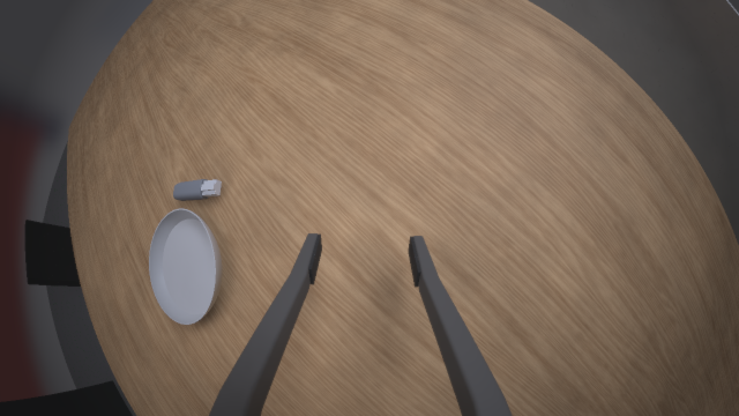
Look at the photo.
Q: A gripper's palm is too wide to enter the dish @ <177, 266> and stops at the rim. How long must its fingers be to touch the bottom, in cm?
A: 1.2
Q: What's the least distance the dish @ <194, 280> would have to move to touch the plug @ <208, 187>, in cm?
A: 1.0
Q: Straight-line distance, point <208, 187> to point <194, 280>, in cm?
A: 7.7
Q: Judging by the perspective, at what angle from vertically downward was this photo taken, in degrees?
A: 15
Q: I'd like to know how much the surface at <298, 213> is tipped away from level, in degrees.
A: 0
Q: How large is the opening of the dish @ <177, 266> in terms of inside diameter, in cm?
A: 9.2
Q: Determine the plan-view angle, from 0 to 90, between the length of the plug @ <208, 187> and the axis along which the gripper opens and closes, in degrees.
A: 1
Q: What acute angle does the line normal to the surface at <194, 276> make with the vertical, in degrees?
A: 0
